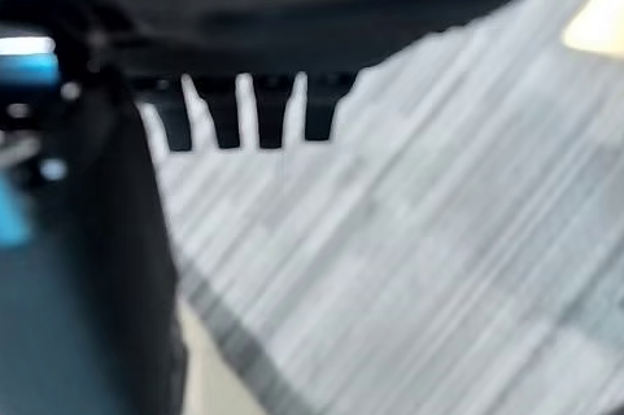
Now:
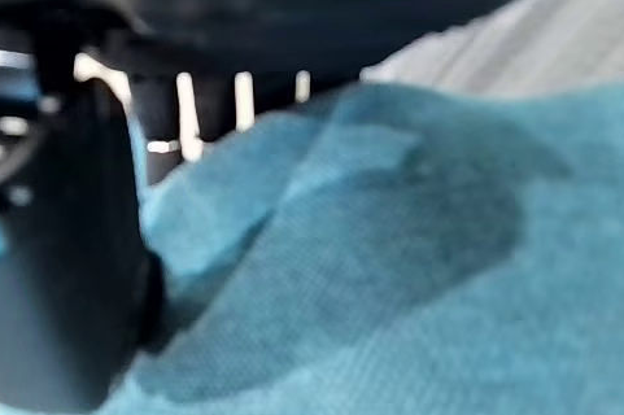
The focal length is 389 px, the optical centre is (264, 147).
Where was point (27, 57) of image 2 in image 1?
moved
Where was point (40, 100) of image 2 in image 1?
moved
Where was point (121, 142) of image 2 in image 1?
moved
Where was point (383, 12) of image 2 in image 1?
on the gripper
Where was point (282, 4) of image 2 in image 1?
on the gripper
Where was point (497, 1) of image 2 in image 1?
on the gripper
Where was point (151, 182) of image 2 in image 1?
out of view
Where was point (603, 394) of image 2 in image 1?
out of view
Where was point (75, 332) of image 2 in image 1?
on the gripper
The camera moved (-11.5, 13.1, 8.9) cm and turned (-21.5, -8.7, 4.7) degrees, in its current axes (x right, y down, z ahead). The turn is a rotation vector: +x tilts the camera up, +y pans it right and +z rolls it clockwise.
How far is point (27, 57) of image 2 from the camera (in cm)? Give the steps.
Same point in image 1: it moved, so can't triangulate
Estimated depth ≈ 5.9 cm
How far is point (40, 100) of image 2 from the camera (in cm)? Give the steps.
Same point in image 1: it moved, so can't triangulate
Estimated depth ≈ 6.0 cm
